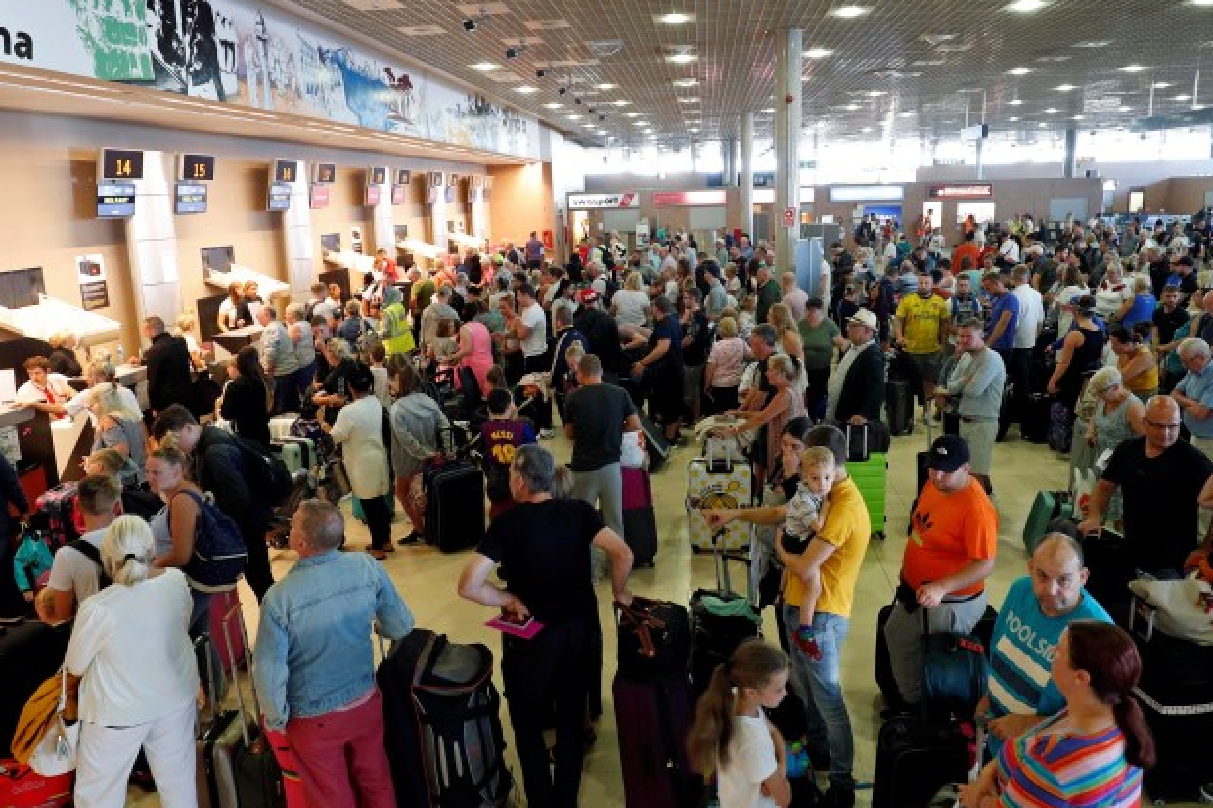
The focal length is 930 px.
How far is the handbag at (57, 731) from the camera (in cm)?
347.9
